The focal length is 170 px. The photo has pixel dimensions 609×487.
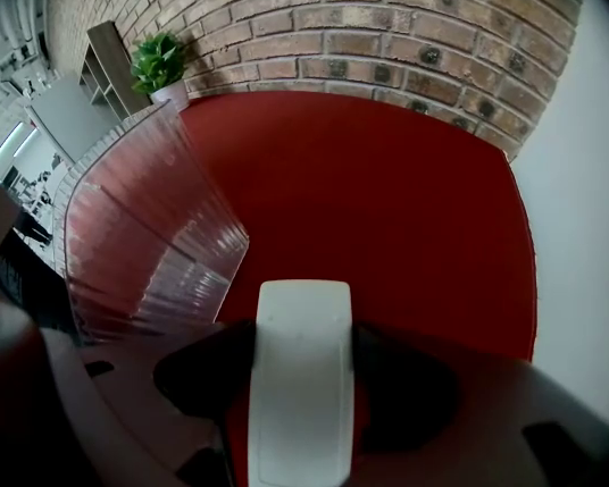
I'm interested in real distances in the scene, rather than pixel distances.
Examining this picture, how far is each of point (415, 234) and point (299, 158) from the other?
154 millimetres

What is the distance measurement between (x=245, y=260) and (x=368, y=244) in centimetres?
10.2

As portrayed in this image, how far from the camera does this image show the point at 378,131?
21.8cm

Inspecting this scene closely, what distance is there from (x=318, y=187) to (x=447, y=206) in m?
0.139

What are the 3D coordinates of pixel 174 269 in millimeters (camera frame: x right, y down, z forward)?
(-70, 14, 78)

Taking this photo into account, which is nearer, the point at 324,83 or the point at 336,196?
the point at 336,196

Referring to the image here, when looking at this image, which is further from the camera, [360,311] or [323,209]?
[323,209]

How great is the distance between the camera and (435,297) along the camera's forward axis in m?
0.110

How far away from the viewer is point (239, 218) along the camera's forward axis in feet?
0.522

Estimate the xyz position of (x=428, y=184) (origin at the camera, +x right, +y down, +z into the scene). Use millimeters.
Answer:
(141, -66, 162)

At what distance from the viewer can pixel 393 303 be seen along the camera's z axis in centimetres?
11.2

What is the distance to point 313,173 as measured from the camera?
181 mm

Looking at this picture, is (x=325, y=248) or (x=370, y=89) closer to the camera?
(x=325, y=248)

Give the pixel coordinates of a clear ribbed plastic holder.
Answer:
(148,249)

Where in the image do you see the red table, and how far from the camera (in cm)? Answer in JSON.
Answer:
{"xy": [388, 203], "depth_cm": 15.4}

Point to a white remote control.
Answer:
(302, 395)

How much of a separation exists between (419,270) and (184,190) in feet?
0.548

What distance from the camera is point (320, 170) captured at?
18.2cm

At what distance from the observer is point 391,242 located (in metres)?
0.135

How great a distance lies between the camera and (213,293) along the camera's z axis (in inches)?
4.35
